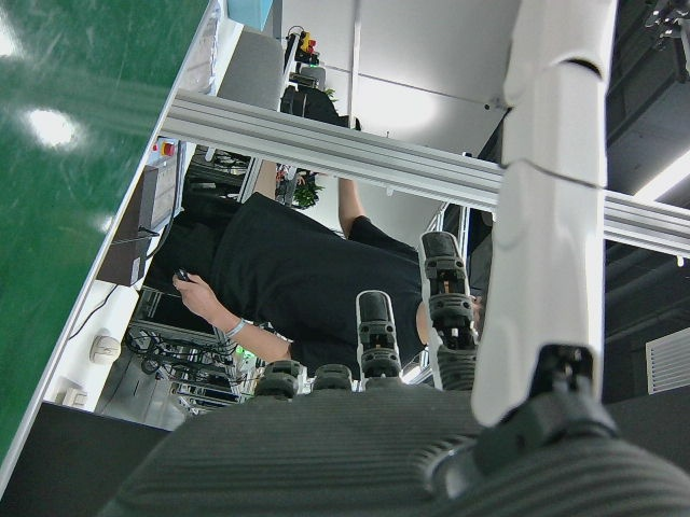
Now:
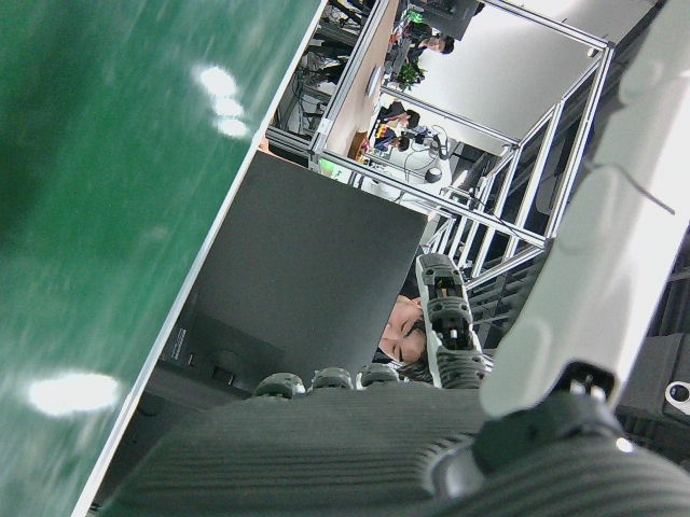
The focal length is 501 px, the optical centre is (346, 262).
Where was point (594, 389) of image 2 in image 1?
on the gripper
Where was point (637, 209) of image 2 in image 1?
moved
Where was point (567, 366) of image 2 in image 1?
on the gripper
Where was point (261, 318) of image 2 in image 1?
out of view
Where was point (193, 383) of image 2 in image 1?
out of view
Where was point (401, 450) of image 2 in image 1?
on the gripper
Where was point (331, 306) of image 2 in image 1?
out of view
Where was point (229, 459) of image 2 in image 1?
on the gripper
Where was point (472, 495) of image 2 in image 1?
on the gripper
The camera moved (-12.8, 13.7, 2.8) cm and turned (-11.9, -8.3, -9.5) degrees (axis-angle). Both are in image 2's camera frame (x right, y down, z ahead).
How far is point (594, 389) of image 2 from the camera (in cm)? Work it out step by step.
Same point in image 1: it moves with the camera, so can't triangulate
Estimated depth ~ 7.3 cm
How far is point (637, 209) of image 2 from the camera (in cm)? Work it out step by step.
Same point in image 1: it moved, so can't triangulate
Estimated depth ~ 7.1 cm
